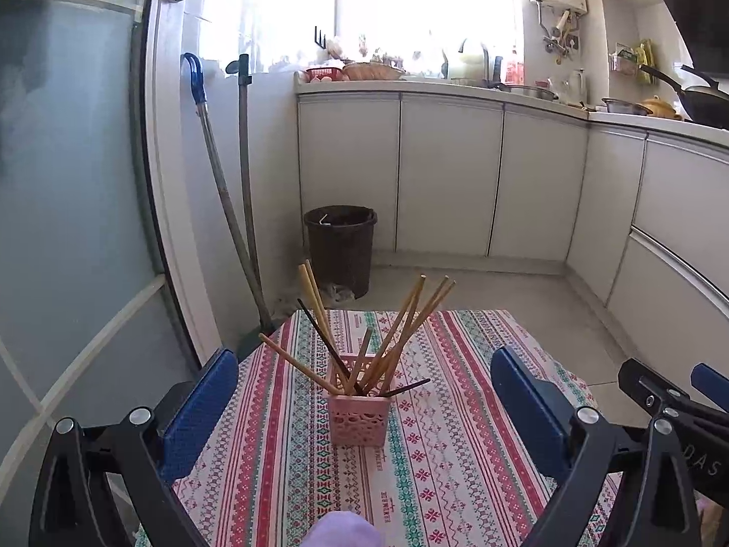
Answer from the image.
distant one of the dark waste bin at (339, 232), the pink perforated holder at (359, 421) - the dark waste bin
